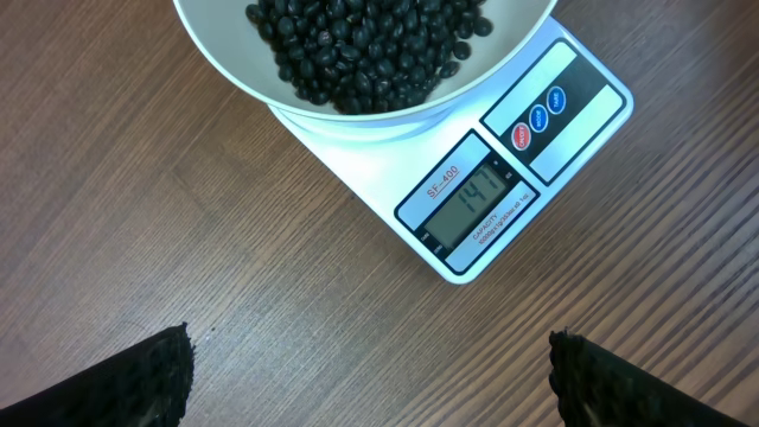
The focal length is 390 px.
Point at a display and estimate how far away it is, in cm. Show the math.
Position in the image: (480, 191)
Edge pixels: (436, 237), (498, 175)
Apparent span = sqrt((498 - 436)**2 + (237 - 175)**2) = 88 px
True span ~ 5.1 cm
Distance from the camera = focal length * true span / apparent span = 390 * 5.1 / 88 = 22.6 cm
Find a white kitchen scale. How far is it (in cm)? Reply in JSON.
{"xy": [457, 182], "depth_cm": 22.3}
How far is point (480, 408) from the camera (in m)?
0.236
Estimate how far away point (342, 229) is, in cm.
24.9
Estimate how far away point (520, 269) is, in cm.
23.8
